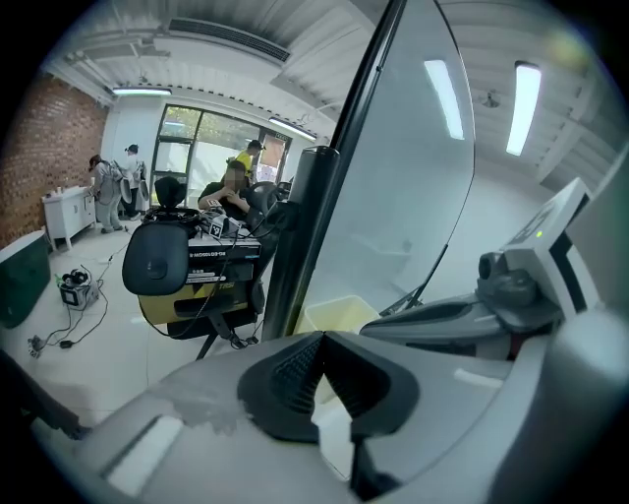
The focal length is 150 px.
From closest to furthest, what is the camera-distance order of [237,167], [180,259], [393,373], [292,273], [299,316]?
[393,373], [292,273], [299,316], [180,259], [237,167]

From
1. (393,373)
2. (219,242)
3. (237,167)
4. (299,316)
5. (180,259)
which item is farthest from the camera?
(237,167)

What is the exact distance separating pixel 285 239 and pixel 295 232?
0.045ft

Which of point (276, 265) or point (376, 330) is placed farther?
point (276, 265)

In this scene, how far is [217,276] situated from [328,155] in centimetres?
67.9

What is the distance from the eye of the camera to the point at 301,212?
0.115 metres

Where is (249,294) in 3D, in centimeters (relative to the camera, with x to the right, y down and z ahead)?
(-36.1, 23.2, 75.0)

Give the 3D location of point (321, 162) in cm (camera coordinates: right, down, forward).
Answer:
(0.5, -6.6, 10.0)

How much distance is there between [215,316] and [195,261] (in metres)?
0.255

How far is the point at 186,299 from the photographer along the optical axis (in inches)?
19.28

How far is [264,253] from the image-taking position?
71.4 centimetres

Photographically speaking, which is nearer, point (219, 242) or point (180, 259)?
point (180, 259)

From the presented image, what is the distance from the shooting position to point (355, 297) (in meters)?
0.255

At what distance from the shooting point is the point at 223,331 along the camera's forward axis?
605 mm

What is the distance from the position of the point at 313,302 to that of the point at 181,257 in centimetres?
53.4

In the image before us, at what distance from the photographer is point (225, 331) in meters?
0.612

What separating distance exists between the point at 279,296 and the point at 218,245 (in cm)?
56.3

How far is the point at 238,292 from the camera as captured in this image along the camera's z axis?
2.313 ft

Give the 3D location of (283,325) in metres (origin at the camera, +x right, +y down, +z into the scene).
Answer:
(-0.037, 0.085, 0.161)

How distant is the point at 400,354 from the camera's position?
0.059 m

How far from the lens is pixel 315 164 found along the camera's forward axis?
3.99 inches

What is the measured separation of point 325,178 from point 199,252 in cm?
63.4

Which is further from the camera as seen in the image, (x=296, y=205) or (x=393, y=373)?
(x=296, y=205)
